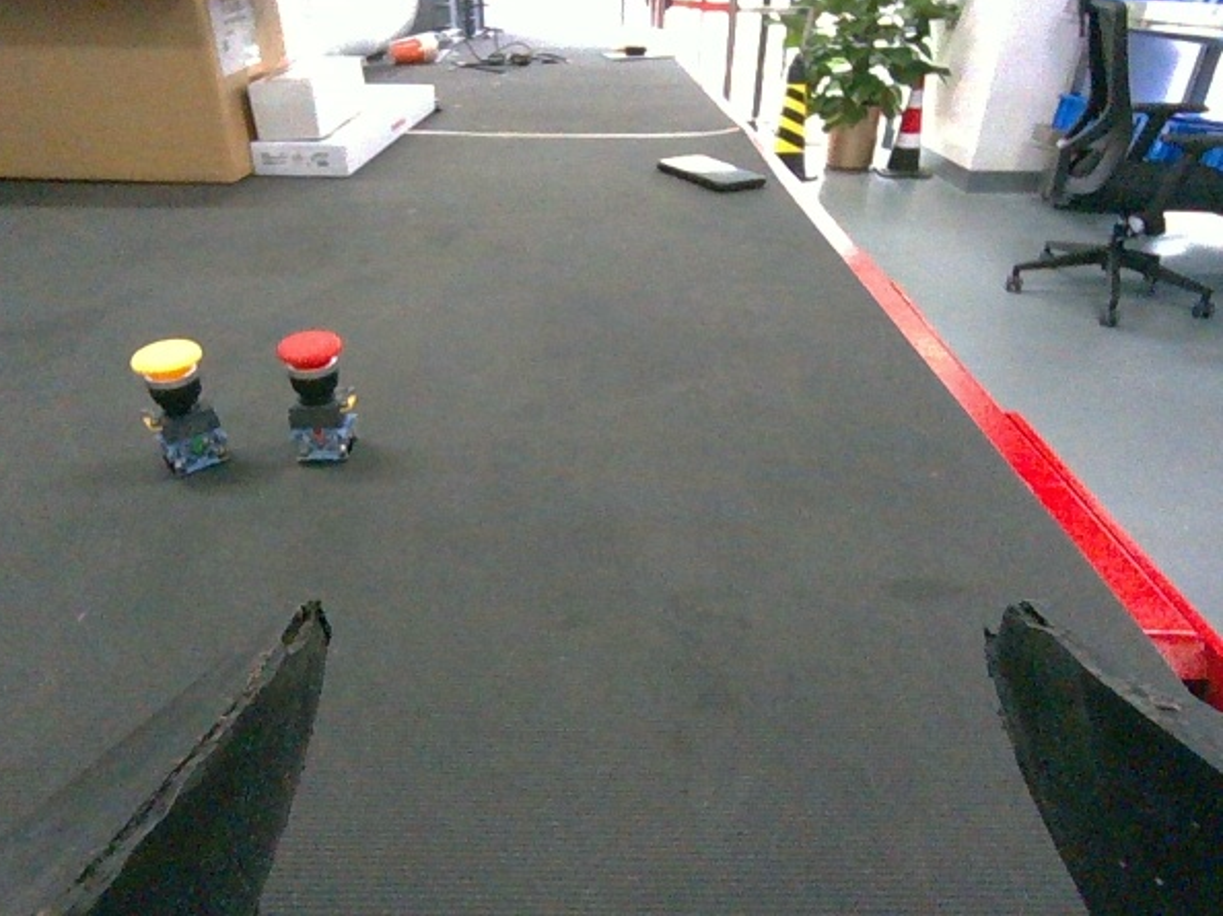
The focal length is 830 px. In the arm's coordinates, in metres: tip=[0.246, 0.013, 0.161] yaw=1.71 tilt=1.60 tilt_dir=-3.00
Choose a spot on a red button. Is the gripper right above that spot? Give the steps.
Red button: pixel (318, 394)
Spot straight below the gripper: below the picture
Offset right in the picture ≈ -0.171 m
Offset up in the picture ≈ 0.374 m
Picture right, in the arm's axes = (cos(yaw), sin(yaw)) = (cos(1.71), sin(1.71)) = (-0.139, 0.990)
Picture up, in the arm's axes = (-sin(yaw), cos(yaw)) = (-0.990, -0.139)
Move = offset right × picture right + offset up × picture up = -0.171 × (-0.139, 0.990) + 0.374 × (-0.990, -0.139) = (-0.346, -0.221) m
New position = tip + move = (0.246, 0.013) + (-0.346, -0.221) = (-0.100, -0.208) m
Length of the move = √((-0.346)² + (-0.221)²) = 0.411 m
Lined up (within 0.02 m)? 0.411 ≥ 0.02, so no
